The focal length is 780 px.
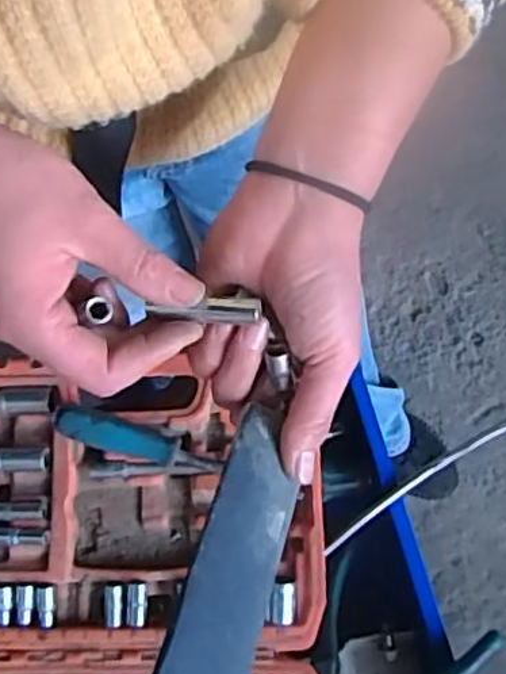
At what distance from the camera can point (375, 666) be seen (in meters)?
0.57

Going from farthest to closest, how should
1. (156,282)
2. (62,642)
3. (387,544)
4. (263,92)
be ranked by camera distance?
(387,544) > (62,642) > (263,92) > (156,282)

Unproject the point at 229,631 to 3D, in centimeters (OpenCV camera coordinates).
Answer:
(-0.9, 11.2, 30.7)

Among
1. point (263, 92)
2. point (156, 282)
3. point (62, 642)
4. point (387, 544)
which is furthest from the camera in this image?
point (387, 544)

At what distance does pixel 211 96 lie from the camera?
42.1 cm

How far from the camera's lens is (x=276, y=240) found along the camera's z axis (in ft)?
1.09

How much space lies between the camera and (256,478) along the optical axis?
338mm

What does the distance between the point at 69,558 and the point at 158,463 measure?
0.09 metres

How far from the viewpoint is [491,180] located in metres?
1.41

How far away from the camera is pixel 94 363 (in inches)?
12.53

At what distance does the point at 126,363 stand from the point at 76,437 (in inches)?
8.27

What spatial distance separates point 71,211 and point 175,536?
0.29 meters

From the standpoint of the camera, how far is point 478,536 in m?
1.22

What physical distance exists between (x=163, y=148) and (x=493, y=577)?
98.4 centimetres

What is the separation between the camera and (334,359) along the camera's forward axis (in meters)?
0.34

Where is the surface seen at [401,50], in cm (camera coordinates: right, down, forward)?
(6.2, -11.9, 31.8)

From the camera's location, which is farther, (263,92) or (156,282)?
(263,92)

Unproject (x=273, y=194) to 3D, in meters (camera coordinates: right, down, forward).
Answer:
(0.009, -0.062, 0.332)

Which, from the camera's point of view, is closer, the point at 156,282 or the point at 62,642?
the point at 156,282

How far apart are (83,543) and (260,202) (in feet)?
1.00

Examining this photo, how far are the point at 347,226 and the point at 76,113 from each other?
0.410 feet

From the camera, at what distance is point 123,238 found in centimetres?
31.8
